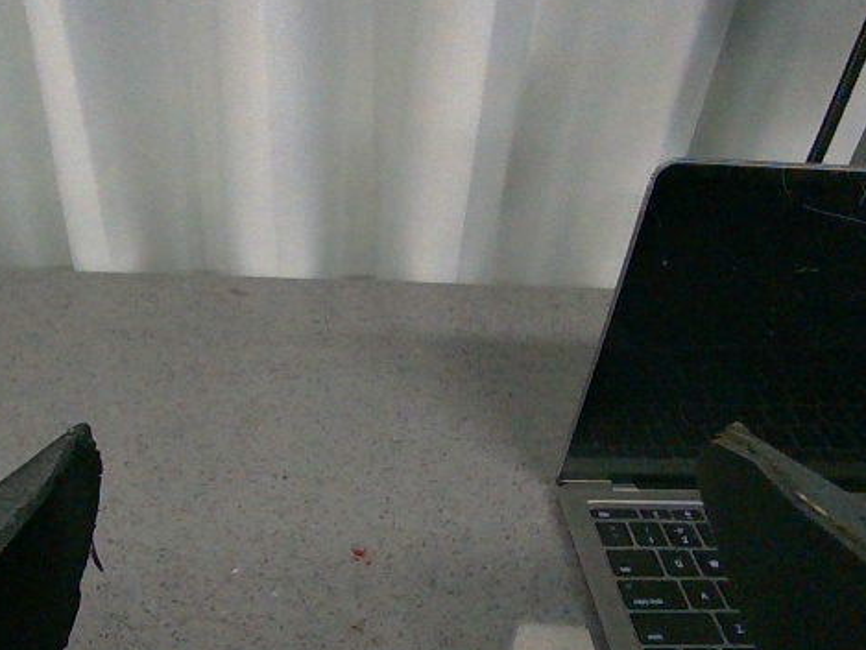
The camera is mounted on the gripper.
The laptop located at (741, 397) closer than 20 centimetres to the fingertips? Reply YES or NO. NO
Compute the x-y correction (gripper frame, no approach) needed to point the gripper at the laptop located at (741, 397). 21.1 centimetres to the right, 17.3 centimetres down
